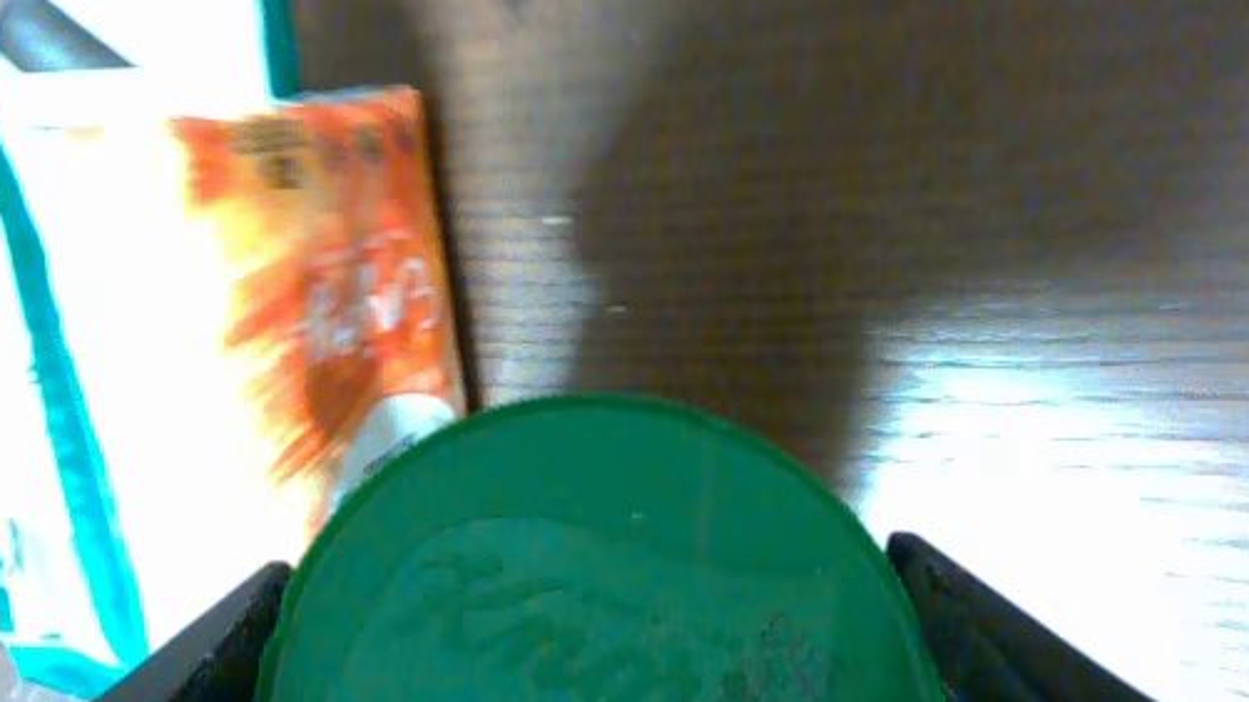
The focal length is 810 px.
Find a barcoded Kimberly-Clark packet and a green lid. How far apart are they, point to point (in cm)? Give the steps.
Barcoded Kimberly-Clark packet: pixel (48, 13), depth ≈ 14.0 cm
Green lid: pixel (595, 598), depth ≈ 7.5 cm
Difference in the image plane ≈ 12.4 cm
Depth difference = 14.0 − 7.5 = 6.5 cm
Straight-line distance = √(difference in the image plane² + depth difference²) = √(12.4² + 6.5²) = 14.0 cm
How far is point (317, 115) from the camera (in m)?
0.115
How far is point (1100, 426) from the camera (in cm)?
11.2
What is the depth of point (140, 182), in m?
0.097
